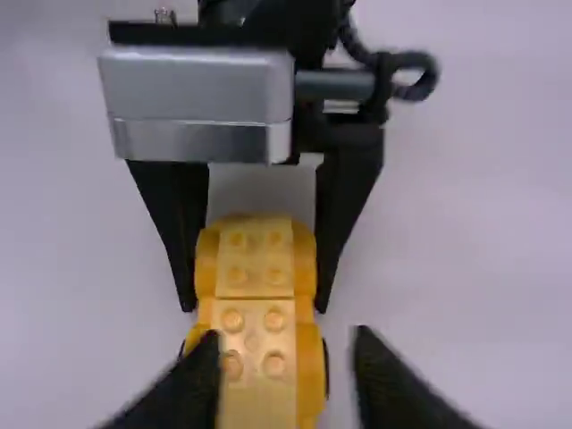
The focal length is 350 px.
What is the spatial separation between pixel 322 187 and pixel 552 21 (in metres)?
0.351

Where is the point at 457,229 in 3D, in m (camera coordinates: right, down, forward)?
(0.101, 0.006, 0.208)

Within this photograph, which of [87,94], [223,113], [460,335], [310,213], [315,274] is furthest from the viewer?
[87,94]

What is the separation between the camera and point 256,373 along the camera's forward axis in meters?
0.116

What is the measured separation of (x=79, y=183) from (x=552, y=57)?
390mm

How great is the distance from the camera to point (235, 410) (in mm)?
111

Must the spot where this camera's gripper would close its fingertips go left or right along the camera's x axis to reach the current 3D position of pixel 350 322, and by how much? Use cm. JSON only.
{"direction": "right", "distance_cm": 3.1}

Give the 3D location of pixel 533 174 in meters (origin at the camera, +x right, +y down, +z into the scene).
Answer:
(0.166, -0.030, 0.234)

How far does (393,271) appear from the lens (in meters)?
0.191

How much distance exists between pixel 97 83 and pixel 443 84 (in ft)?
0.858

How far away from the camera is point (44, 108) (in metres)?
0.234

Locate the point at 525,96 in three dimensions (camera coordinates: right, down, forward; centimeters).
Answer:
(18.9, -9.8, 27.6)

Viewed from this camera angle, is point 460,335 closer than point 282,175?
Yes

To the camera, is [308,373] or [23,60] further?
[23,60]

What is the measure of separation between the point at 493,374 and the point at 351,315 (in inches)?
2.85

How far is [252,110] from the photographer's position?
0.088m

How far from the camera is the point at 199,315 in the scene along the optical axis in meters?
0.130

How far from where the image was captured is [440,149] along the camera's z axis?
240 millimetres

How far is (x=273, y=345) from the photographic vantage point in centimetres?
12.1

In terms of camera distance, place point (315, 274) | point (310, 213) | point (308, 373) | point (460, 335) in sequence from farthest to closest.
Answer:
point (310, 213)
point (460, 335)
point (315, 274)
point (308, 373)

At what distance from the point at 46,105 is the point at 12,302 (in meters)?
0.139

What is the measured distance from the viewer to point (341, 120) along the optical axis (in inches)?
5.11

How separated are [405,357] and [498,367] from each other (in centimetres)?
4.6

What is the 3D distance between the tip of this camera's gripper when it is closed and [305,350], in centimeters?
3.1

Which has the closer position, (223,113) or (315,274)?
(223,113)

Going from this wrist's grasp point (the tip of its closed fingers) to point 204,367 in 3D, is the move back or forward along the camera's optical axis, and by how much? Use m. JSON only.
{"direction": "back", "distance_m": 0.021}

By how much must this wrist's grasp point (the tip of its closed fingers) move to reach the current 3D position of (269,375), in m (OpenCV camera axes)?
(-0.007, 0.017, 0.021)
